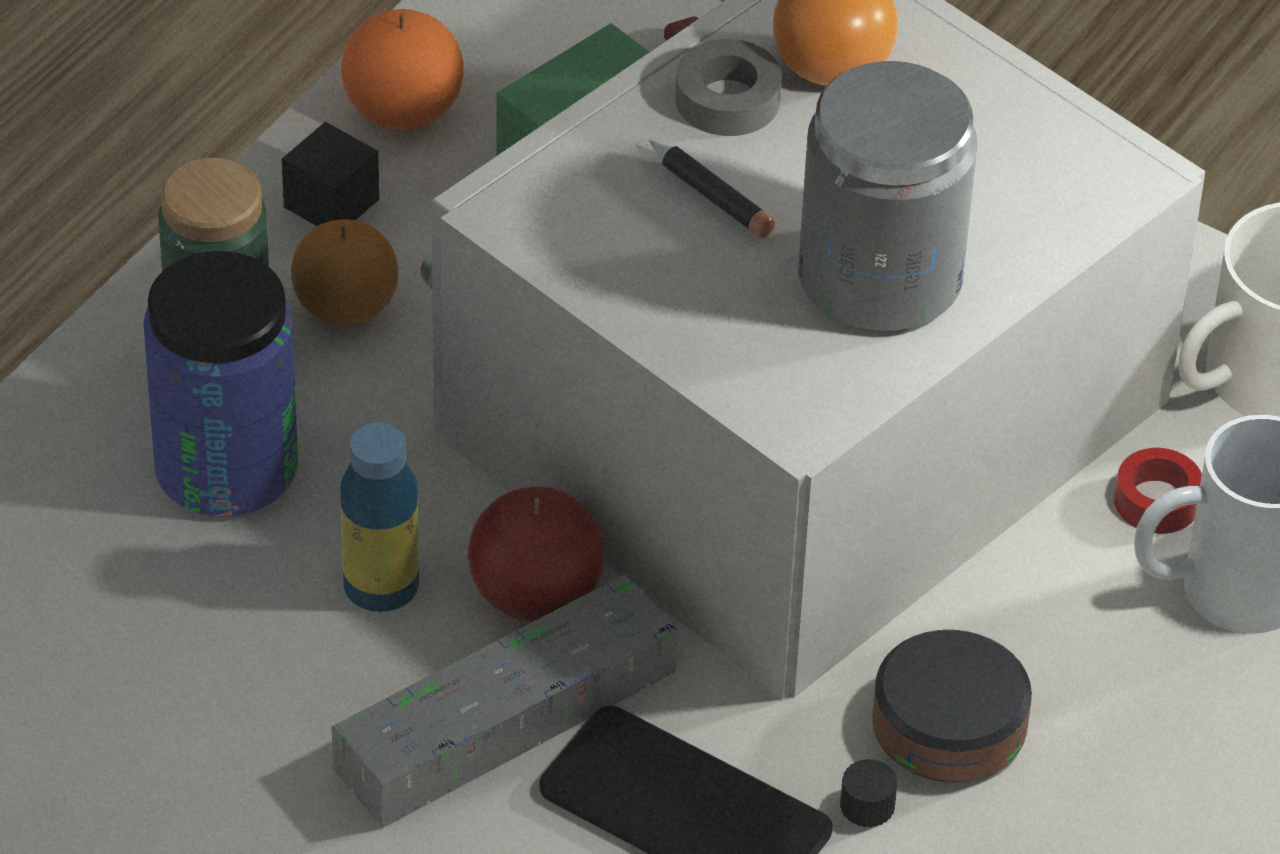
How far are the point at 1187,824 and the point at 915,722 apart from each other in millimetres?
156

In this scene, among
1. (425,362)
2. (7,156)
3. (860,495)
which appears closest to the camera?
(860,495)

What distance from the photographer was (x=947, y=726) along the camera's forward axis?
2549mm

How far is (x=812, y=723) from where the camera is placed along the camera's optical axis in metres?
2.593

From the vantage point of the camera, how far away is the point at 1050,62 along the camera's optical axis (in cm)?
406.5

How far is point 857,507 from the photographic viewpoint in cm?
253.3

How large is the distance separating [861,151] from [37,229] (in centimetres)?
156.3

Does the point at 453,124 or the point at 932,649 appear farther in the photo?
the point at 453,124

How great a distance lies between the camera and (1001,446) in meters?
2.626

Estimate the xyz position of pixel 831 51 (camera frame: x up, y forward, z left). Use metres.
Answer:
(0.208, 2.631, -0.106)

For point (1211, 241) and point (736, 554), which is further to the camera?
point (1211, 241)

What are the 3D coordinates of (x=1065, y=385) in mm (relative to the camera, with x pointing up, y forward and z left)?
(23, 2644, -237)

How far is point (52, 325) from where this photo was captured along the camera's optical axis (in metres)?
3.826

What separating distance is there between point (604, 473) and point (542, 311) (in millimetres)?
104

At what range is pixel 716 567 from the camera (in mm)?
2580

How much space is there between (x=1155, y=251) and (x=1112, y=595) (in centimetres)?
19.5

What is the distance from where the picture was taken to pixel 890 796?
2535 millimetres
